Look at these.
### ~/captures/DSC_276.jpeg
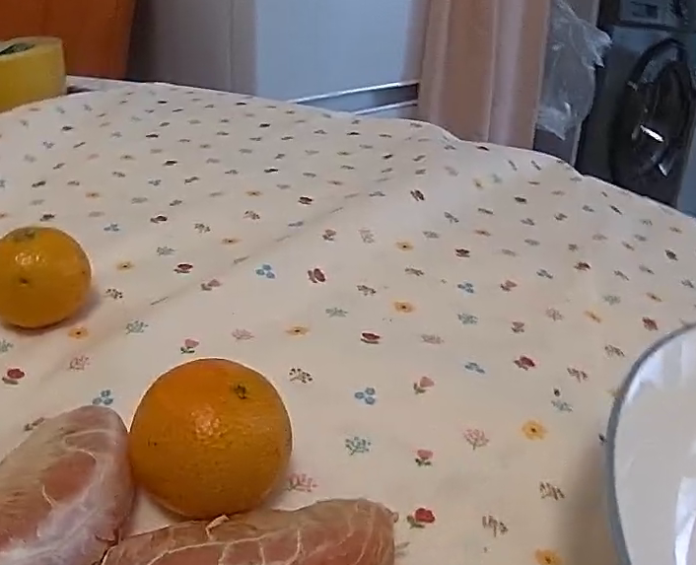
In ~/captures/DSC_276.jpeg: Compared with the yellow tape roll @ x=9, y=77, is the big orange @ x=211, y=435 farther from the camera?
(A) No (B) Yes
(A)
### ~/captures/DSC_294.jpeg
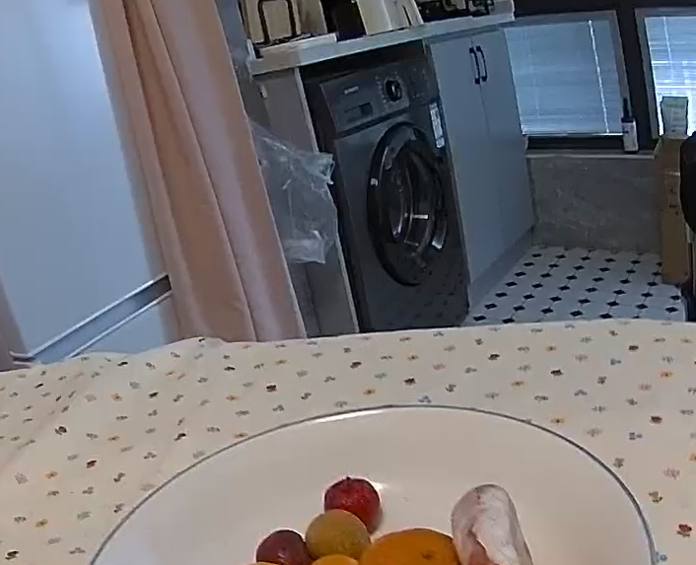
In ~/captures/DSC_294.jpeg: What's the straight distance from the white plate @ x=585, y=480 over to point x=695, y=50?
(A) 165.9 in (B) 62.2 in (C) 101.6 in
(C)
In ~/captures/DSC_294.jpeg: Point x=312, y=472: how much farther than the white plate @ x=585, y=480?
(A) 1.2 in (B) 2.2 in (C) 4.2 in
(B)
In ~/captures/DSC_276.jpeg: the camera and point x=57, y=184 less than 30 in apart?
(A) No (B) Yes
(B)
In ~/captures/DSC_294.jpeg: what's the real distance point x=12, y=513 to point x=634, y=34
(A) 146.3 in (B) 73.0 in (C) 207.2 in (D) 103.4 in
(D)
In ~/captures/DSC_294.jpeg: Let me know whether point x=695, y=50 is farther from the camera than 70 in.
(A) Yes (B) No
(A)
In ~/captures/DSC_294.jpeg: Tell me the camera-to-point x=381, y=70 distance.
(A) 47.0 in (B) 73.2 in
(B)
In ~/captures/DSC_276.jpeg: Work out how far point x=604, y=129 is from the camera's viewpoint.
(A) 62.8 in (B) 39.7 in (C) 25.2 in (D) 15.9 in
(A)
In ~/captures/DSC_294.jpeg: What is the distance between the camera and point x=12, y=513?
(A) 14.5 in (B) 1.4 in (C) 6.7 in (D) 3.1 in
(A)
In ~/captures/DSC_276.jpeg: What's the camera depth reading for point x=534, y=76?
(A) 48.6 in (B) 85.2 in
(A)
